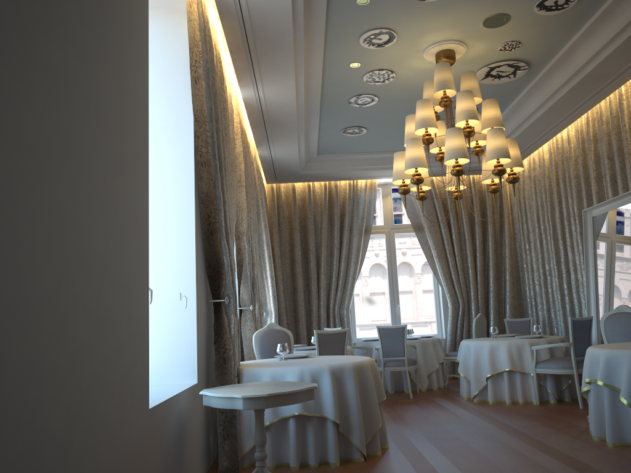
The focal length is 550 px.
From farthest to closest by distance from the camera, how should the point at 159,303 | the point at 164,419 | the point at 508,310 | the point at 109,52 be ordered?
the point at 508,310
the point at 159,303
the point at 164,419
the point at 109,52

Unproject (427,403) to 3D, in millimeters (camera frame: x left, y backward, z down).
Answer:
(-1583, -7737, 2360)

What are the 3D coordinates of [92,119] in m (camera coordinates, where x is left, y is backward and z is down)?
(0.98, -2.39, -0.51)

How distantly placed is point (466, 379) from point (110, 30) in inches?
270

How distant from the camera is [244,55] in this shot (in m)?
5.84

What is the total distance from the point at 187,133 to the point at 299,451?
288 cm

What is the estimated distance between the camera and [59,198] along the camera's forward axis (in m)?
2.03

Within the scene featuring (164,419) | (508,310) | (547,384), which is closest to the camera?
(164,419)

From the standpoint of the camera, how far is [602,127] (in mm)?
7800

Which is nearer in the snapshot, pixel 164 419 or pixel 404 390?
pixel 164 419

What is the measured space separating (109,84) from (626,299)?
6698mm

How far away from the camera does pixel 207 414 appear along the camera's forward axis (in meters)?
4.74

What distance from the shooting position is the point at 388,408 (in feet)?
24.3

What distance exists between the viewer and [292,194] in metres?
11.2

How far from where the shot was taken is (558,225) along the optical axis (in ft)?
30.3

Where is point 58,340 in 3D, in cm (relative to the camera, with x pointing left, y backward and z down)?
(92, -197, 37)

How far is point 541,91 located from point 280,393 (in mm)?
6135

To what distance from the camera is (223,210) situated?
4887mm

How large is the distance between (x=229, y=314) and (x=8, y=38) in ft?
11.7

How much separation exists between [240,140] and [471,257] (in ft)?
19.5

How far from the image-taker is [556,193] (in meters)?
9.30

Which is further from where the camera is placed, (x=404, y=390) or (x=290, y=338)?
(x=404, y=390)

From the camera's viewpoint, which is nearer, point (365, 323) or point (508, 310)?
point (508, 310)
